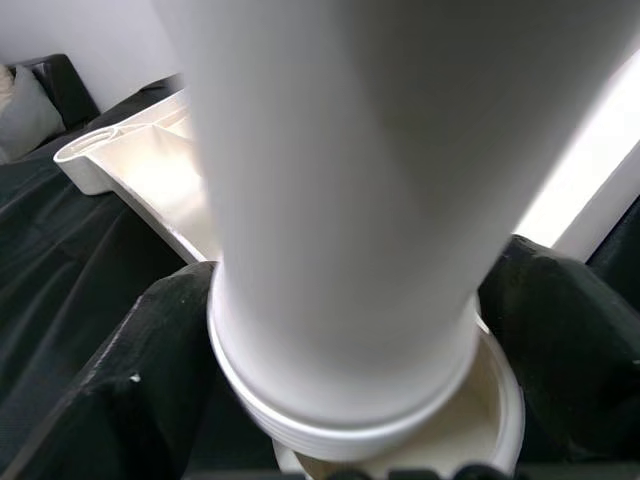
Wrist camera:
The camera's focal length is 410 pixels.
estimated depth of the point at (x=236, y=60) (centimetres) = 4.4
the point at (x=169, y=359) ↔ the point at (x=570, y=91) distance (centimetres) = 6.4
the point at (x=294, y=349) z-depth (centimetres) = 5.8
